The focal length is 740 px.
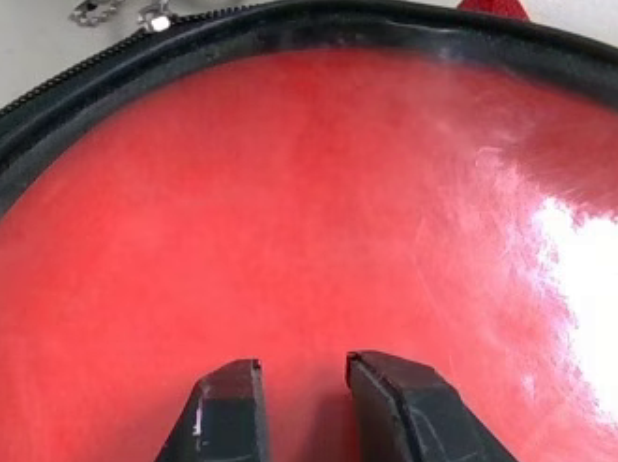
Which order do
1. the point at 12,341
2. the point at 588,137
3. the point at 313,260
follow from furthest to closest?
the point at 588,137 → the point at 313,260 → the point at 12,341

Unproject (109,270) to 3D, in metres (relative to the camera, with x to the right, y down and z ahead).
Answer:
(-0.031, 0.006, 0.112)

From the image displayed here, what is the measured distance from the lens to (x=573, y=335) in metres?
0.125

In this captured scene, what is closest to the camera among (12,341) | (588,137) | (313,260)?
(12,341)

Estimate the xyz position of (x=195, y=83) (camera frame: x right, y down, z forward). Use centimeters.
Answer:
(-2.2, -2.8, 14.1)

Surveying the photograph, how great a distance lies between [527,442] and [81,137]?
0.087 metres

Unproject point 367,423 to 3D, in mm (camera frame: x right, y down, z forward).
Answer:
(8, 25, 96)

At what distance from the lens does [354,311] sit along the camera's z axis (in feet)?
0.391

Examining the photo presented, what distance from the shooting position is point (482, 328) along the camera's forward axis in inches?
4.82

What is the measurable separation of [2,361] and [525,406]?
7.8 centimetres

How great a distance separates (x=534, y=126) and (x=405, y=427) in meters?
0.092

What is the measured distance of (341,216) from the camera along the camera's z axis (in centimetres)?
13.0

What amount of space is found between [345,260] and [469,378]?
0.027 meters

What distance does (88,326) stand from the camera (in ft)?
0.342

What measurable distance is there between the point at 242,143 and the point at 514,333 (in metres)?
0.057

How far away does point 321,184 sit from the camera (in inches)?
5.24

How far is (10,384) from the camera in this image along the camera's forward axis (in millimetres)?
94

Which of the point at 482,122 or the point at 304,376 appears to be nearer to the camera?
the point at 304,376

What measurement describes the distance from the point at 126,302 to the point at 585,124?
100mm

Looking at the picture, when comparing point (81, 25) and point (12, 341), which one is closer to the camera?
point (12, 341)

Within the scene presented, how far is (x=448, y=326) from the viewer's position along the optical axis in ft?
0.398

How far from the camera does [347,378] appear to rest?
10.8 centimetres
